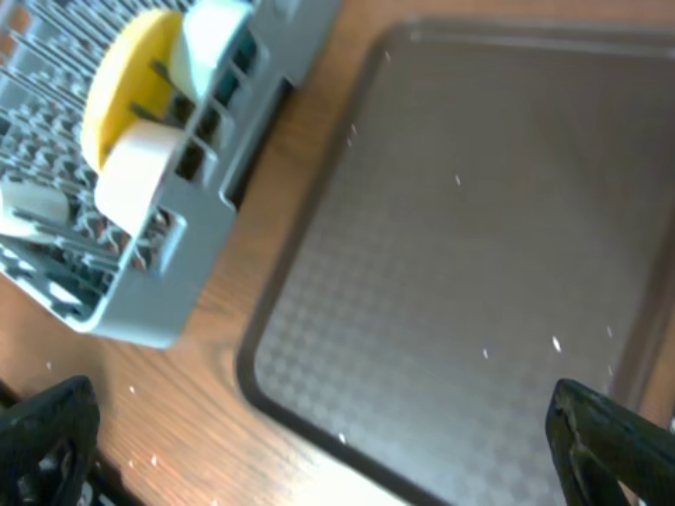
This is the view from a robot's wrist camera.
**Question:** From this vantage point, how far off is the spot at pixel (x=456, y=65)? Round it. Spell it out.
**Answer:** Forty-three centimetres.

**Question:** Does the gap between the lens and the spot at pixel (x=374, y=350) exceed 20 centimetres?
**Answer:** Yes.

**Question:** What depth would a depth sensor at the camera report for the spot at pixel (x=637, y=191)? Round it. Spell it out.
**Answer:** Thirty-four centimetres.

